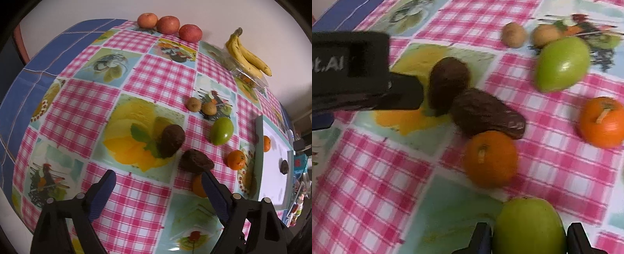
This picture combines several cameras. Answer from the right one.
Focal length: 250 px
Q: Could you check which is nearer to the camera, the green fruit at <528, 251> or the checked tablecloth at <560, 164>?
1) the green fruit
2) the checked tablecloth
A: 1
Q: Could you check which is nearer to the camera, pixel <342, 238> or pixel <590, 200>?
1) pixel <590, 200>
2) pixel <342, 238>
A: 1
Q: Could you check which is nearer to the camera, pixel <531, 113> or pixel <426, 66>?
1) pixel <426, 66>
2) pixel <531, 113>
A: 2
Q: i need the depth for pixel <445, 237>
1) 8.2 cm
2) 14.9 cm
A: 2
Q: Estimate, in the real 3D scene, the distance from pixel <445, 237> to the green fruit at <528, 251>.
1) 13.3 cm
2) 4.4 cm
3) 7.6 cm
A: 3
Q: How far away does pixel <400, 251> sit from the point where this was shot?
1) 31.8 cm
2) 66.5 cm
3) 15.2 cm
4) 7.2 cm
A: 3
